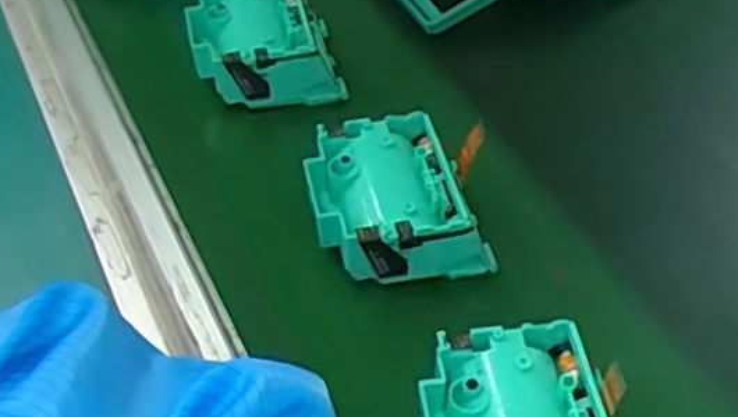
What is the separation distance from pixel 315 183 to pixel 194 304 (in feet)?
0.260

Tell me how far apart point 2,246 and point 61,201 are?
0.120 feet

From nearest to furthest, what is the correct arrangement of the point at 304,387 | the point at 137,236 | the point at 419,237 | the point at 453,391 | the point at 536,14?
the point at 304,387, the point at 453,391, the point at 419,237, the point at 137,236, the point at 536,14

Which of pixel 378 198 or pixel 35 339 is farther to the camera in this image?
pixel 378 198

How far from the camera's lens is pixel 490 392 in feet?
1.095

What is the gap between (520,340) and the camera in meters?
0.346

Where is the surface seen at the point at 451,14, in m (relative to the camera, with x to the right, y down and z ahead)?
(0.050, -0.117, 0.540)

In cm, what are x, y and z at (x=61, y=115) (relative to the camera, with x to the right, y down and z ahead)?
(-17.4, -5.3, 50.0)

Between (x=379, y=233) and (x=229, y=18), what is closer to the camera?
(x=379, y=233)

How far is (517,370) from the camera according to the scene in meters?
0.335

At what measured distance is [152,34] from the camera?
0.588 metres

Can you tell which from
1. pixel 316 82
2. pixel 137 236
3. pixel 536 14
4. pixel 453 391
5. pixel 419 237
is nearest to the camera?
pixel 453 391

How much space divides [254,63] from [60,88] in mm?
126

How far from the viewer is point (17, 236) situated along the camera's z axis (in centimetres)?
45.0

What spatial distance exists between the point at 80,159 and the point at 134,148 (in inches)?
1.14

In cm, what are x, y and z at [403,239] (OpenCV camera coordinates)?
(1.5, 1.3, 38.3)

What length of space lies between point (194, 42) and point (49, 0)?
6.46 inches

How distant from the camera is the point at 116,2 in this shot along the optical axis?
0.599m

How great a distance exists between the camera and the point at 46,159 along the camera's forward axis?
47.6cm

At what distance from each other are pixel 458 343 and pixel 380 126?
0.128 m

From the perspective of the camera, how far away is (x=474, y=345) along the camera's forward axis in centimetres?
34.4

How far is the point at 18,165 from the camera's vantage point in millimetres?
467

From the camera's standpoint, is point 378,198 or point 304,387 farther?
point 378,198
